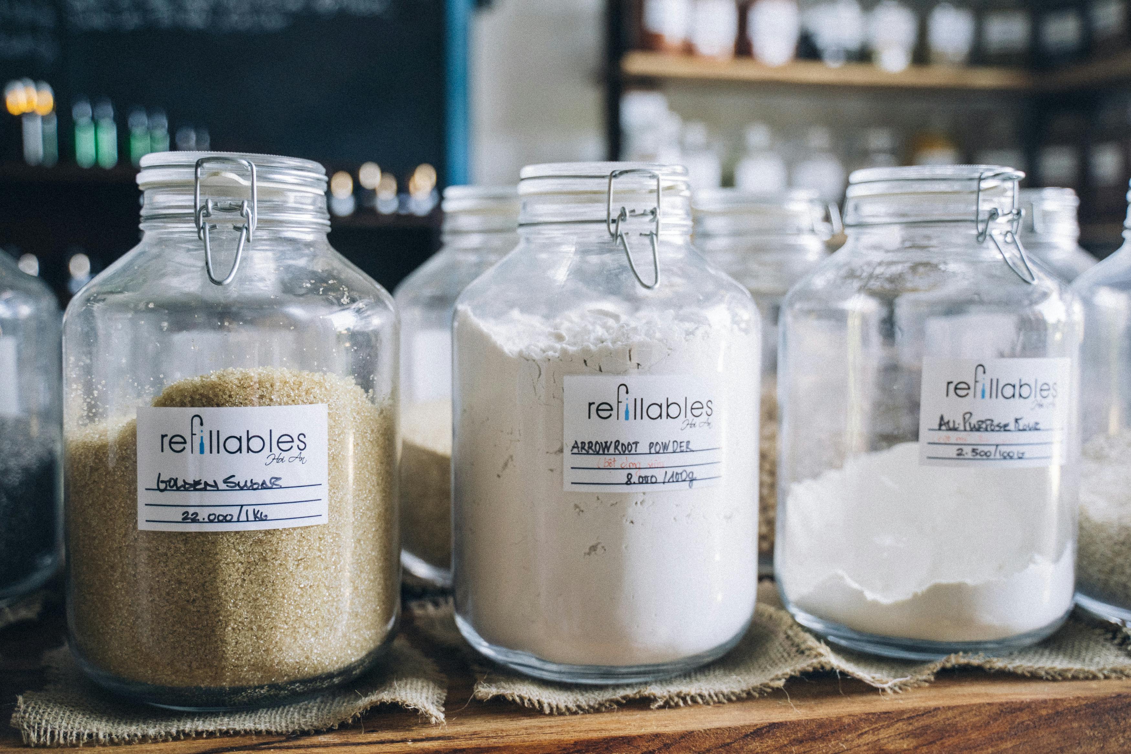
depth of point <183, 237>
(in centimetres) 67.0
depth of the green bottle @ <105, 133>
(in centimetres) 225.7
depth of the wooden shelf @ <825, 75>
(in centimetres) 234.4
depth of the wire bail latch @ <226, 208>
(in centimetres) 65.4
depth of the clear glass jar @ <231, 445>
(in centimetres) 61.8
depth of the glass jar with white powder @ <606, 434>
(in centimetres) 64.1
